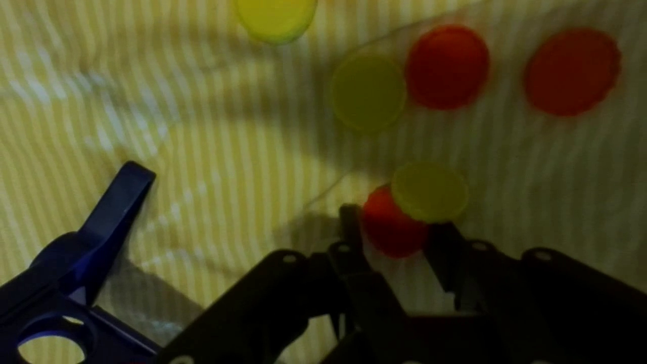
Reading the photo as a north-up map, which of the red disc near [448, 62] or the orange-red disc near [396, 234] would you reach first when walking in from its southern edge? the orange-red disc
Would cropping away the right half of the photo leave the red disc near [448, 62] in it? no
